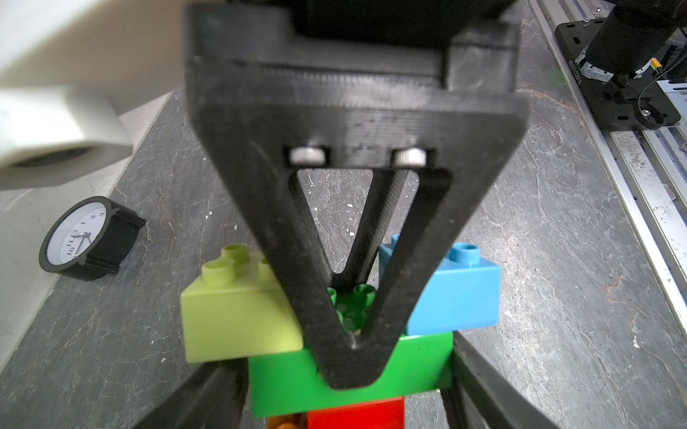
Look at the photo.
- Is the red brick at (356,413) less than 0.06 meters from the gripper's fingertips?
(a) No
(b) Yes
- b
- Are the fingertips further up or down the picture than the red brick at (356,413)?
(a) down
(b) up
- b
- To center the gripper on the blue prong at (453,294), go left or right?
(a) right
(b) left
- a
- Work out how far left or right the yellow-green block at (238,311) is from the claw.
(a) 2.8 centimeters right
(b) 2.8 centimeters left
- b
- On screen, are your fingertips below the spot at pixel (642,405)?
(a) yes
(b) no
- b
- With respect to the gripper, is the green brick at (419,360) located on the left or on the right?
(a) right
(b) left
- a
